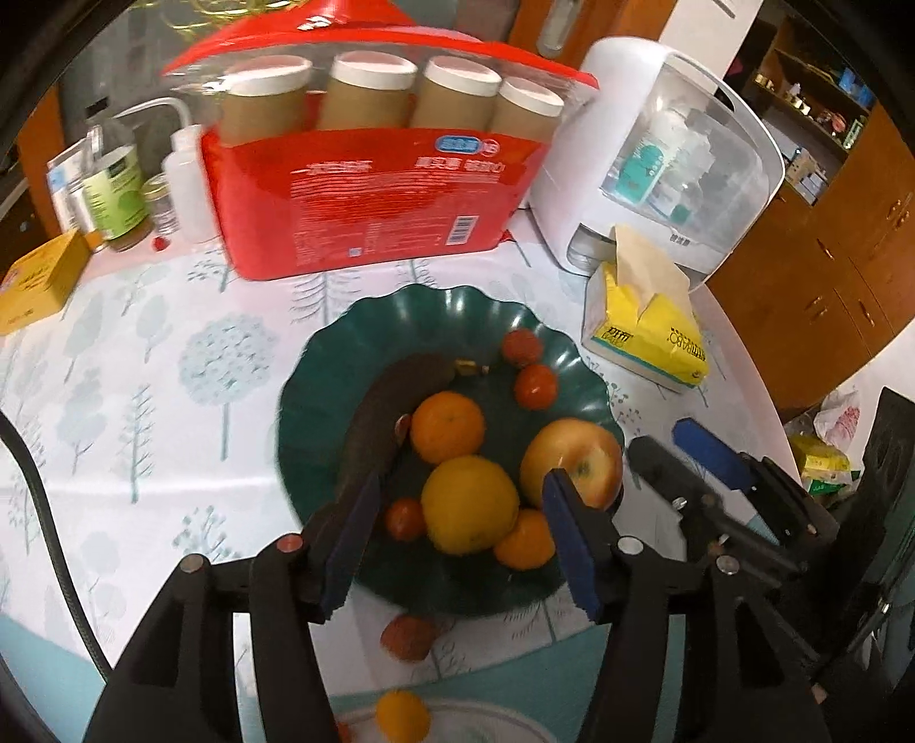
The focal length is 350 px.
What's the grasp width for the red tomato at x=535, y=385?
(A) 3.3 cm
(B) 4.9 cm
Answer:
A
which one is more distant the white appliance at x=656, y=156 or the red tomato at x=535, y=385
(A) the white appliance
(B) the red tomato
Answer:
A
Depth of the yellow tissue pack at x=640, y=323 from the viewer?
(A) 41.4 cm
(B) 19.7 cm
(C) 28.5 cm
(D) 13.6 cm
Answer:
C
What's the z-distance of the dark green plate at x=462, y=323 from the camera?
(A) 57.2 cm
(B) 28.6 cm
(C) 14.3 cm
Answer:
B
